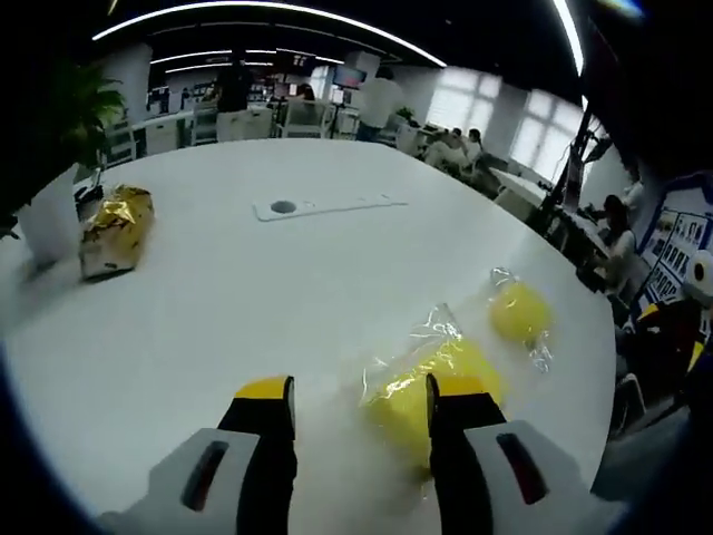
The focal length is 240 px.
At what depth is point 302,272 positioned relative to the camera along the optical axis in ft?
0.83

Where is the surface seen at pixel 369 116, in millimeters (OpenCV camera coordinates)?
(103, -2051, 2744)

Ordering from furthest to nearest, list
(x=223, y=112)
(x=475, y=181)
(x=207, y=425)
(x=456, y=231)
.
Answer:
(x=475, y=181)
(x=223, y=112)
(x=456, y=231)
(x=207, y=425)

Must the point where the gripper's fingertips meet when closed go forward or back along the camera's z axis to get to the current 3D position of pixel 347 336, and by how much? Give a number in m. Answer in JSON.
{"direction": "forward", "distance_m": 0.079}

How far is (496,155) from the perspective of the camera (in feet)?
12.29

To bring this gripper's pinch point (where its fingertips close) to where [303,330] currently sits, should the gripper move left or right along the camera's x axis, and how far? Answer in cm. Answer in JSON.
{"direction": "left", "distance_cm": 4.8}

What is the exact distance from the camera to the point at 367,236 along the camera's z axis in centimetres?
33.8

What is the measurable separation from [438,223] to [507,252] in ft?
0.54

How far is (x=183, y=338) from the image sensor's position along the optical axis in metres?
0.15

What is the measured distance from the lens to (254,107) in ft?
7.05

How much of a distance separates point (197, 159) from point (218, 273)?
506 mm

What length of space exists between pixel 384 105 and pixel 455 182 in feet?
8.61

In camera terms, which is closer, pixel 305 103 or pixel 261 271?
pixel 261 271

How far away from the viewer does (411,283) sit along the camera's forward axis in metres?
0.28

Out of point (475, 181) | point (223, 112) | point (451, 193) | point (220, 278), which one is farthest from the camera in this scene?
point (475, 181)

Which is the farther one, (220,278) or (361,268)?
(361,268)

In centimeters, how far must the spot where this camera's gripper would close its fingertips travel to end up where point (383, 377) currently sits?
7.1

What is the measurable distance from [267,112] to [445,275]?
3.01m

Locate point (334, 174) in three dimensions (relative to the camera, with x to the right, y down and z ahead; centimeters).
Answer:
(-6.4, -22.0, 52.8)

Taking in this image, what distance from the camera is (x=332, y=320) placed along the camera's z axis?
21.4 cm

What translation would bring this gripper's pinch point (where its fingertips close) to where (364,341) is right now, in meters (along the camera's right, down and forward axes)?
(0.005, 0.015, 0.079)

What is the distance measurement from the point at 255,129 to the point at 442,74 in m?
4.49

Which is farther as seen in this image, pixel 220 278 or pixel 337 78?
pixel 337 78

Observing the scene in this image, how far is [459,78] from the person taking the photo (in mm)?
3621

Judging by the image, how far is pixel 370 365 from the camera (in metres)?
0.19

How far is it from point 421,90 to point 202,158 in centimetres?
580.2

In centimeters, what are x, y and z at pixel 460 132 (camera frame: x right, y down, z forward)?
(186.8, -255.6, 365.2)
